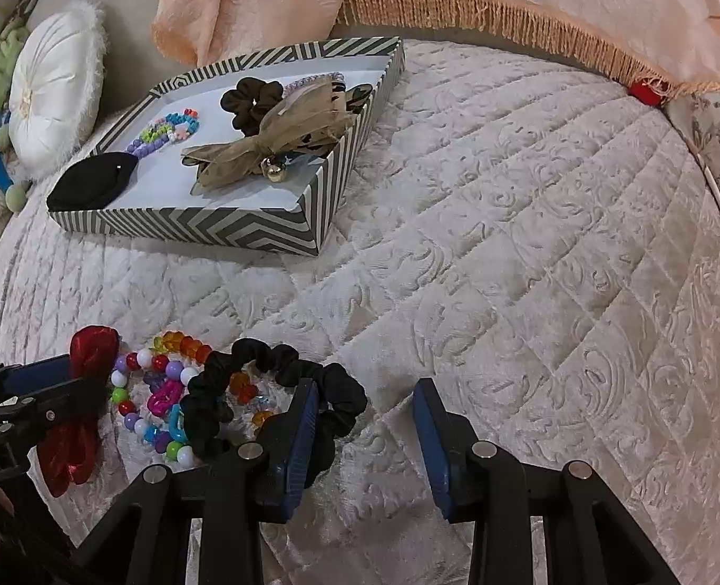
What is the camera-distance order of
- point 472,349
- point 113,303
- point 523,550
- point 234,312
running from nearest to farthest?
point 523,550, point 472,349, point 234,312, point 113,303

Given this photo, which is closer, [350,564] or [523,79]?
[350,564]

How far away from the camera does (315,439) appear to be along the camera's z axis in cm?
10.5

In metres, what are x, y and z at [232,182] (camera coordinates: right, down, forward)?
(-0.083, -0.073, 0.192)

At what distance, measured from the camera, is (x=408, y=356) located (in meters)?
0.129

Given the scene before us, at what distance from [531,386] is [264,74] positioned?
1.195ft

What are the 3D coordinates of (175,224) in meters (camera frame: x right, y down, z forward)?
(-0.105, -0.040, 0.162)

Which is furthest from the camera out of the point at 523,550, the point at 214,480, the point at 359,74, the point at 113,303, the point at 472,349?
the point at 359,74

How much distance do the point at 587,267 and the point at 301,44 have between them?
309 millimetres

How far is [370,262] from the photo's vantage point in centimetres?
15.5

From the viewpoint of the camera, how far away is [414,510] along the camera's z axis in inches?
3.84

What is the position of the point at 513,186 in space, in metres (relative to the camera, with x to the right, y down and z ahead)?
(0.088, -0.061, 0.165)

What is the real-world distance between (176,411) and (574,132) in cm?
30.5

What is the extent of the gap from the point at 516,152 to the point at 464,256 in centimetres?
9.6

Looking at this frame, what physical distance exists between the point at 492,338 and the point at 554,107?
8.48 inches

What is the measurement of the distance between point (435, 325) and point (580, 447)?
81mm

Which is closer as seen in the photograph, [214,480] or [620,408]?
[214,480]

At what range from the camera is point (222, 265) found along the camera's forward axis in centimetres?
17.0

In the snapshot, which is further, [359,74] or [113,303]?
[359,74]

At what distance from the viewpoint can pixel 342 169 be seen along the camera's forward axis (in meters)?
0.161

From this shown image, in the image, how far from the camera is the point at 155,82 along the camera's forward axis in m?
0.438

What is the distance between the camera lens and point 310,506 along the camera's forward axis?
0.103 metres

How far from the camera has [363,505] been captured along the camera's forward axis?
0.332 feet
